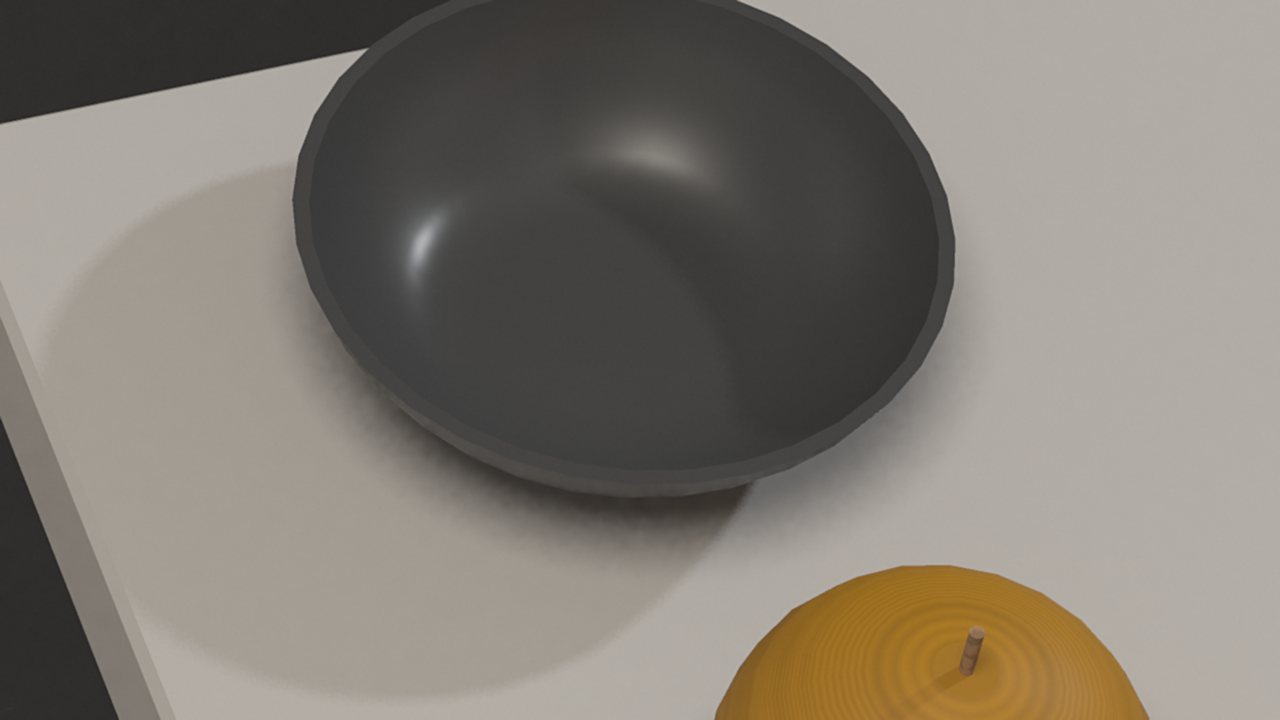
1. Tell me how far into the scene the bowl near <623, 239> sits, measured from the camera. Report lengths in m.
0.991 m.
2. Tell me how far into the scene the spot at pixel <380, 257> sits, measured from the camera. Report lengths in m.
0.972 m.
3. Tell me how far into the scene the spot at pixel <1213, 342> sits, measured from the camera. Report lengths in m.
0.998 m.
